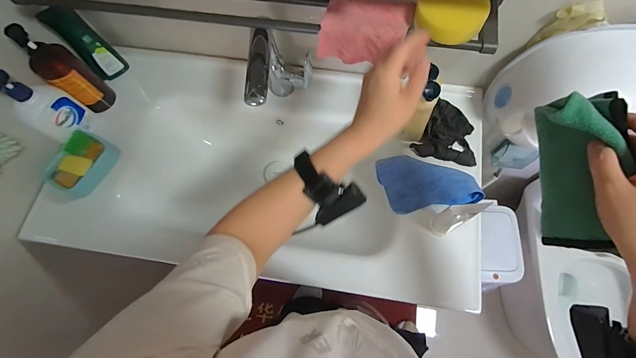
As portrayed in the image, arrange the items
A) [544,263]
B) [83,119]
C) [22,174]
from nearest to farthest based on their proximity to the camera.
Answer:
[22,174], [83,119], [544,263]

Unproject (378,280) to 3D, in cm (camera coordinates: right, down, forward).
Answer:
(11.8, 19.3, 59.9)

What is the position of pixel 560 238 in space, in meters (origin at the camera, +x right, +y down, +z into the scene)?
(0.254, 0.062, 0.315)

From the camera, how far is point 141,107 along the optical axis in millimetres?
757

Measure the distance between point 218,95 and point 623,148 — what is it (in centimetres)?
75.2

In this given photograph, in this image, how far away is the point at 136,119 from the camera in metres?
0.744

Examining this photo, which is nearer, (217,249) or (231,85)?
(217,249)

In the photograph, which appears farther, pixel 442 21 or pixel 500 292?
pixel 500 292

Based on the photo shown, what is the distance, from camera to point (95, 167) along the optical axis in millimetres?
692

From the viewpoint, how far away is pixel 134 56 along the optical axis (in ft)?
2.655

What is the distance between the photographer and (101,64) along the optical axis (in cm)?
75.0

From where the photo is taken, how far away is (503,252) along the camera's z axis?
1027 mm

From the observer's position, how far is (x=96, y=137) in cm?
71.3

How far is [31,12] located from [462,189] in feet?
2.936

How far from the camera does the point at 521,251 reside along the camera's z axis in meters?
1.036

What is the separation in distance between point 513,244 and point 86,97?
126.4cm

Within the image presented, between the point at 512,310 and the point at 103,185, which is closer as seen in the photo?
the point at 103,185

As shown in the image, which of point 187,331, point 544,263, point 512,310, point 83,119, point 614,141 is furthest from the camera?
point 512,310

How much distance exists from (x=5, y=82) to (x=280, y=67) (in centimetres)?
47.3

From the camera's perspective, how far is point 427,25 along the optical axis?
1.416 feet

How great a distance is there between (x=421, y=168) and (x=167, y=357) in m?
0.530

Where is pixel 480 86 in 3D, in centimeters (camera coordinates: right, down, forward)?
(37.1, -21.1, 68.6)

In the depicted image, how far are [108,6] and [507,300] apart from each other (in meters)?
1.609
